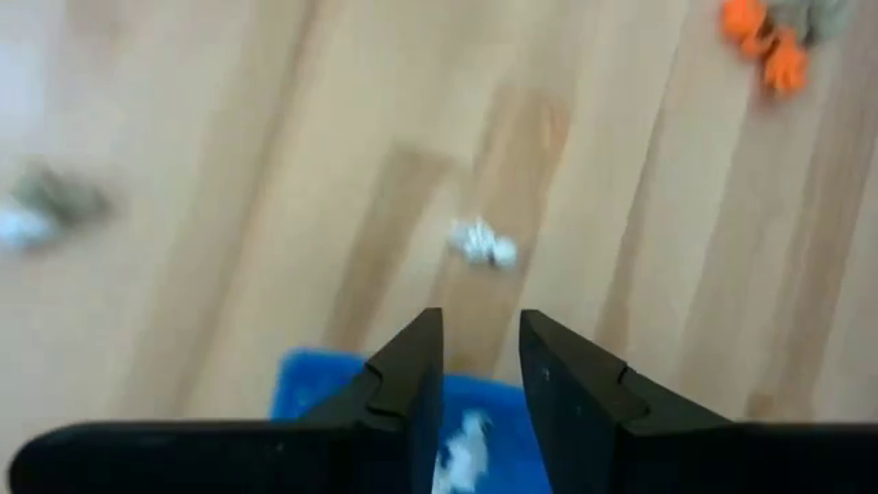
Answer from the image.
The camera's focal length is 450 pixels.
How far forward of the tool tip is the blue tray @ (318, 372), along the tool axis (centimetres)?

Approximately 4.3 cm.

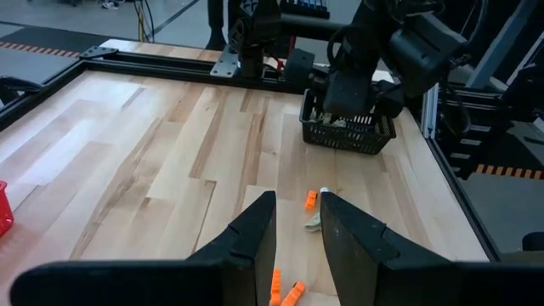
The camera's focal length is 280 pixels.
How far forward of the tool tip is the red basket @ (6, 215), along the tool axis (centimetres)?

Approximately 16.7 cm.

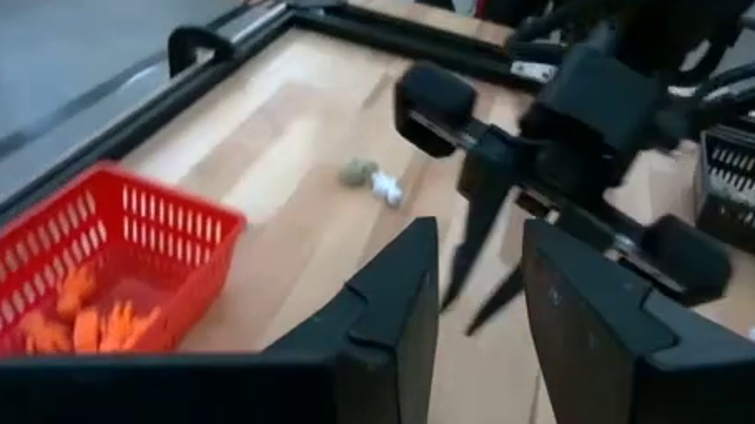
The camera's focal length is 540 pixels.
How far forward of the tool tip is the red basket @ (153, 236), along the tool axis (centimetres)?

Approximately 22.1 cm.

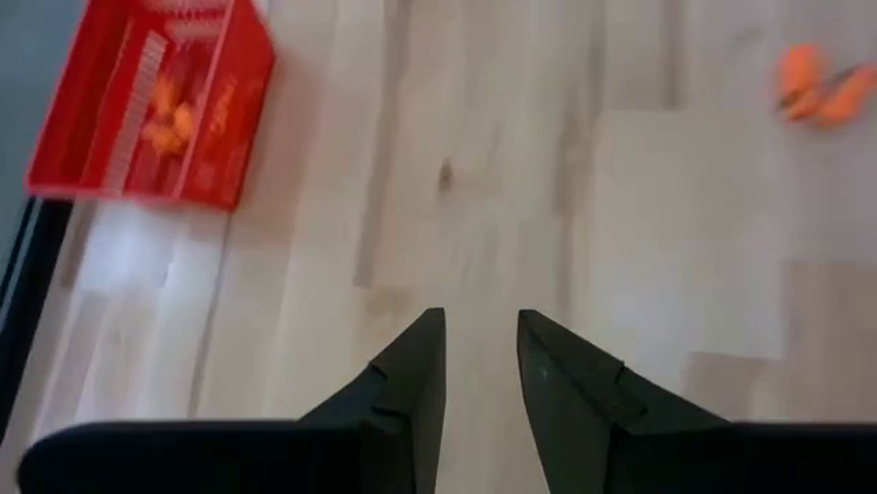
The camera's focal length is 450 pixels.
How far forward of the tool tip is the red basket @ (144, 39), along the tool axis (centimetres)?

Approximately 24.4 cm.

